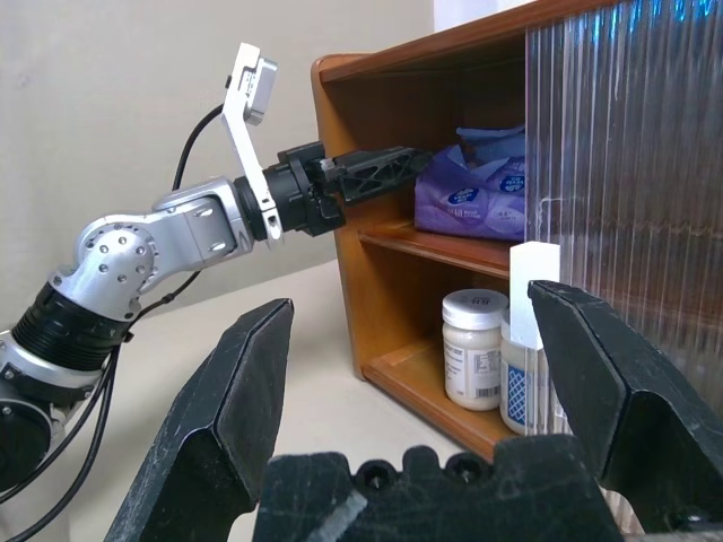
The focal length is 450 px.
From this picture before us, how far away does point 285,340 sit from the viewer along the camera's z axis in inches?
4.11

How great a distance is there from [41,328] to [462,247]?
10.83 inches

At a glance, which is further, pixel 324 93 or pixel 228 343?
pixel 324 93

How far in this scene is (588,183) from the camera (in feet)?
0.71

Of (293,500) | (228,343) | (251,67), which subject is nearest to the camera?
(293,500)

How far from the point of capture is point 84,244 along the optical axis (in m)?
0.26

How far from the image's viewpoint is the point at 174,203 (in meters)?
0.28

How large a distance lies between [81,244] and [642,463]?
0.933ft

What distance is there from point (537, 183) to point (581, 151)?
27 mm

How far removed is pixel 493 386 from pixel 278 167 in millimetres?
228

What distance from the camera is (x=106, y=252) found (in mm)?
257

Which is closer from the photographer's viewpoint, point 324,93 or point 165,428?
point 165,428

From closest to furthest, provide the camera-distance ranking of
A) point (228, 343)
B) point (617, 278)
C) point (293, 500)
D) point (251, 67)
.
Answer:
point (293, 500) < point (228, 343) < point (617, 278) < point (251, 67)

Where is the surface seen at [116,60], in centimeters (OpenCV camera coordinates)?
(-37.2, -32.9, 68.2)

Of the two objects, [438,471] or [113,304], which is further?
[113,304]

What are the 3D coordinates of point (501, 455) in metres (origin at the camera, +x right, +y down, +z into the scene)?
(0.020, 0.026, 0.061)

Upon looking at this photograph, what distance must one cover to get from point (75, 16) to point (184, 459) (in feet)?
2.65

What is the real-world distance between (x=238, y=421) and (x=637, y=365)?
66 millimetres

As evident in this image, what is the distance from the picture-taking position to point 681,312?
19.7cm

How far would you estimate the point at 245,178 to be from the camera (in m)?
0.30

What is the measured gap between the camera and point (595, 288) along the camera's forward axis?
22.3 centimetres

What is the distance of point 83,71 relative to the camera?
2.184 ft

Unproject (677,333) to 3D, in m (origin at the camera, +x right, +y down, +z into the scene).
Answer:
(0.147, 0.028, 0.200)
